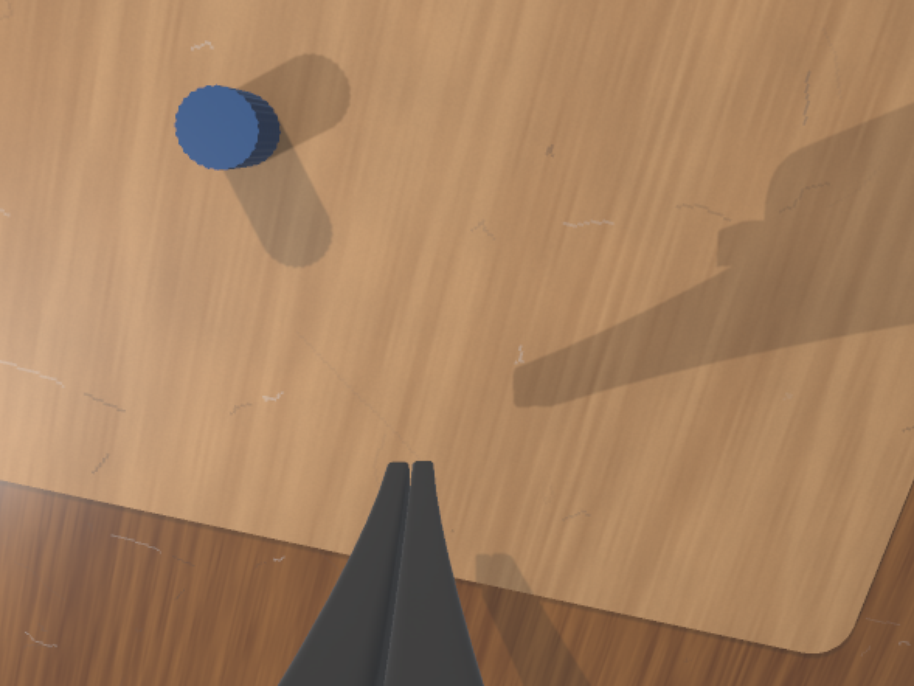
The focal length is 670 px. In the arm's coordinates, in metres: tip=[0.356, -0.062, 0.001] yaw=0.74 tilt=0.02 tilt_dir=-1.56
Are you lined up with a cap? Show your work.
Cap: pixel (227, 128)
Spot straight below the gripper: (418, 426)
Offset right in the image ≈ -0.040 m
Offset up in the image ≈ 0.082 m
Image right, in the arm's axes = (cos(yaw), sin(yaw)) = (cos(0.74), sin(0.74)) = (0.738, 0.674)
Image up, in the arm's axes = (-sin(yaw), cos(yaw)) = (-0.674, 0.738)
Move = offset right × image right + offset up × image up = -0.040 × (0.738, 0.674) + 0.082 × (-0.674, 0.738) = (-0.085, 0.034) m
Goal = tip + move = (0.356, -0.062) + (-0.085, 0.034) = (0.271, -0.028) m
Distance to move = √((-0.085)² + 0.034²) = 0.092 m
Lined up (within 0.02 m)? 0.092 ≥ 0.02, so no
